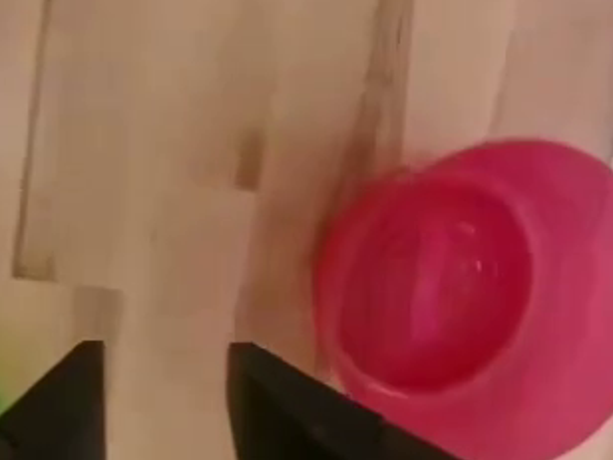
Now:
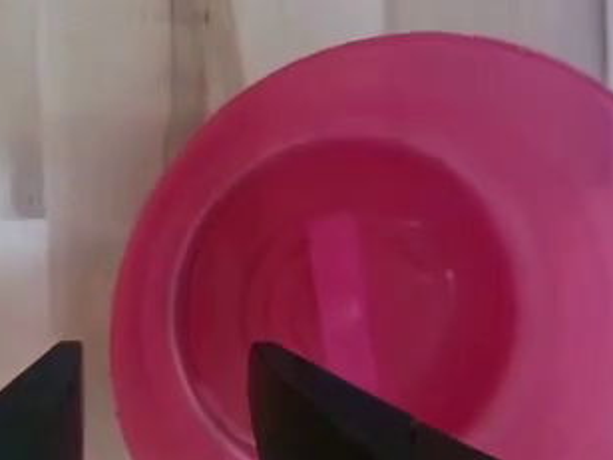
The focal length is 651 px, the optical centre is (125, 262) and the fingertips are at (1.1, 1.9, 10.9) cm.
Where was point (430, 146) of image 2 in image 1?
[504, 194]
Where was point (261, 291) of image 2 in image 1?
[389, 265]
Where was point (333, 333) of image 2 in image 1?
[418, 298]
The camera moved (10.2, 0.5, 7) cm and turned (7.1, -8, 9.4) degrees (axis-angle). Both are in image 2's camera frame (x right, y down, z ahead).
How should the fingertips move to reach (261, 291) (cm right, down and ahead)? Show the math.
In image 1: (389, 265)
Lens distortion: small
Without the rotation = (389, 265) rotated by (-7.1, 8, -9.4) degrees = (507, 294)
Parallax in x = 507 − 261 = 246 px
Pixels from centre = 507 − 125 = 382 px
Depth = (focal length × move right − pixels from centre × move ahead) / parallax = (651 × 10.2 − 382 × 7) / 246 = (6640.2 − 2674) / 246 = 3966.2 / 246 = 16.1 cm
Right of the camera = (x − centre x) × depth / focal length = (261 − 125) × 16.1 / 651 = 3.4 cm
Down from the camera = (y − centre y) × depth / focal length = (291 − 262) × 16.1 / 651 = 0.7 cm
From the fingertips = (right, down, depth) − fingertips = (3.4, 0.7, 16.1) − (1.1, 1.9, 10.9) = (2.3, -1.2, 5.2) cm
Would the fingertips close on that exact spot? no
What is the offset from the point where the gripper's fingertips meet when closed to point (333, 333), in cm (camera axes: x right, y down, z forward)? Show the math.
In image 1: (418, 298)
Lens distortion: small
Without the rotation = (418, 298) rotated by (-7.1, 8, -9.4) degrees = (548, 325)
Parallax in x = 548 − 333 = 215 px
Pixels from centre = 548 − 125 = 423 px
Depth = (focal length × move right − pixels from centre × move ahead) / parallax = (651 × 10.2 − 423 × 7) / 215 = (6640.2 − 2961) / 215 = 3679.2 / 215 = 17.1 cm
Right of the camera = (x − centre x) × depth / focal length = (333 − 125) × 17.1 / 651 = 5.5 cm
Down from the camera = (y − centre y) × depth / focal length = (333 − 262) × 17.1 / 651 = 1.9 cm
From the fingertips = (right, down, depth) − fingertips = (5.5, 1.9, 17.1) − (1.1, 1.9, 10.9) = (4.4, 0.0, 6.2) cm
Would the fingertips close on that exact spot? no
